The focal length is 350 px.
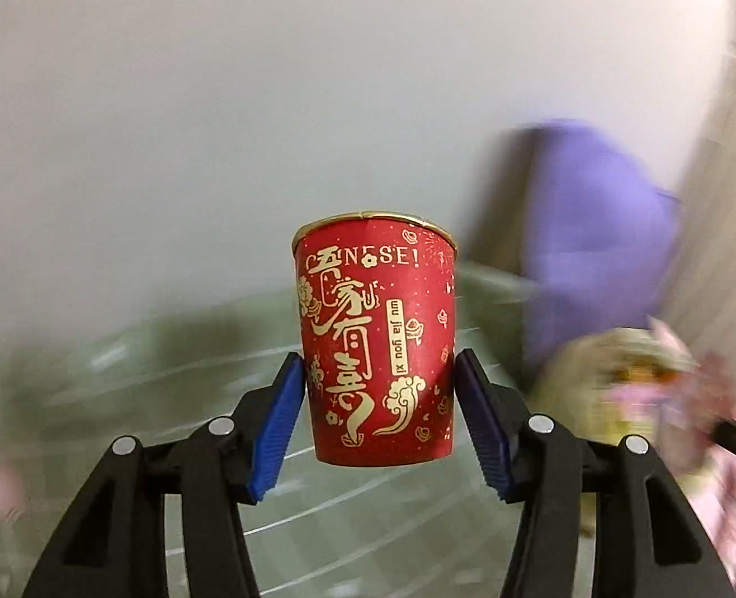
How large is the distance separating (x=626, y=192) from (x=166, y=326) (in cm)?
52.1

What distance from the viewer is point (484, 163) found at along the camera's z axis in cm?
30.5

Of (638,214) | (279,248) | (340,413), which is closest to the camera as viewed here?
(340,413)

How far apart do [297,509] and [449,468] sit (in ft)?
0.448

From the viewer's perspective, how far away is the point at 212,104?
0.158m

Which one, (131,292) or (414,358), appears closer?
(414,358)

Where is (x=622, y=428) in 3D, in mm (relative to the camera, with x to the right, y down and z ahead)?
(231, 122, 234)

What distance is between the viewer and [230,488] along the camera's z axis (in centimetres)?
6.3

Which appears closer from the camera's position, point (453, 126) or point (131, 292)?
point (131, 292)

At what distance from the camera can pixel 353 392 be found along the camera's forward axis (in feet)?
0.336

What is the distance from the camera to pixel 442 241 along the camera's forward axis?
116mm

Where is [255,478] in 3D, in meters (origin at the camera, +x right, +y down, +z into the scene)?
(-0.025, 0.040, 0.067)

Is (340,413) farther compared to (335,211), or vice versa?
(335,211)

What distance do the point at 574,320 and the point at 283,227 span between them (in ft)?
1.030

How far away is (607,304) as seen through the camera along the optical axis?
0.357 m

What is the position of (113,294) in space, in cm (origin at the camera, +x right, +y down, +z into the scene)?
(-17.7, -0.1, 19.1)

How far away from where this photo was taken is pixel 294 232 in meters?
0.244

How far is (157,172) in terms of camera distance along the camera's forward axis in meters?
0.165

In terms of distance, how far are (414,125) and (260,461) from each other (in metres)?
0.245

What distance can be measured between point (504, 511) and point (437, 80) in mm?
375

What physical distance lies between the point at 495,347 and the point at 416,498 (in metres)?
0.196

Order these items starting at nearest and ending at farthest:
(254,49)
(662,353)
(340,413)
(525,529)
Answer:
(525,529) → (340,413) → (254,49) → (662,353)

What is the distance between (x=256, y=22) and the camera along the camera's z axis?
0.445 ft
